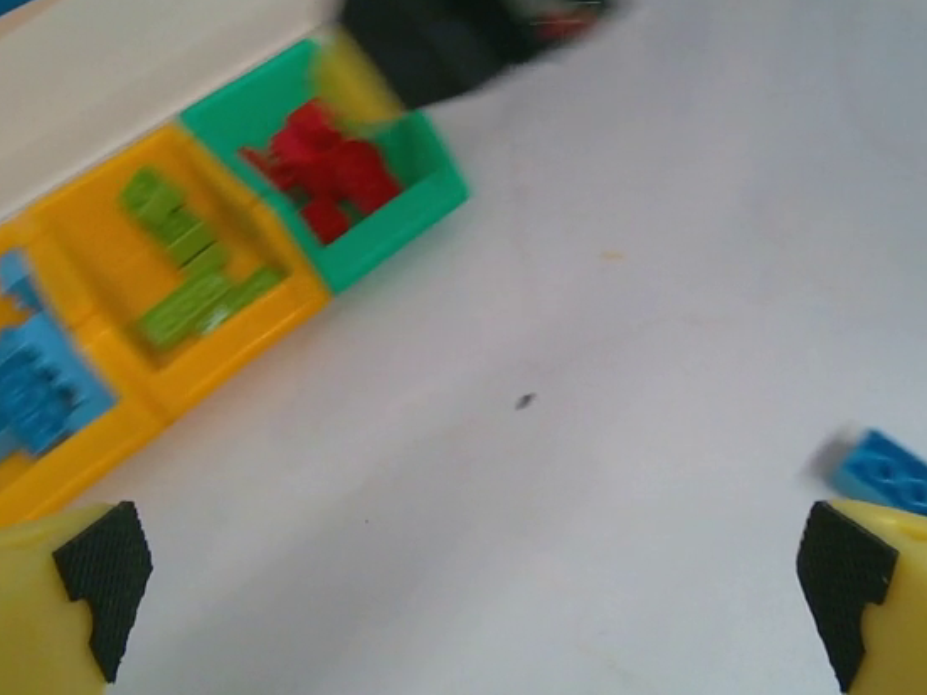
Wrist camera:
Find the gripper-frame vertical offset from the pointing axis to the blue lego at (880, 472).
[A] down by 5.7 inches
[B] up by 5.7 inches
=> A
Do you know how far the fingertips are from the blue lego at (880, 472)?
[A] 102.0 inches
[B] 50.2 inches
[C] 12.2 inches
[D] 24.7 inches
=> C
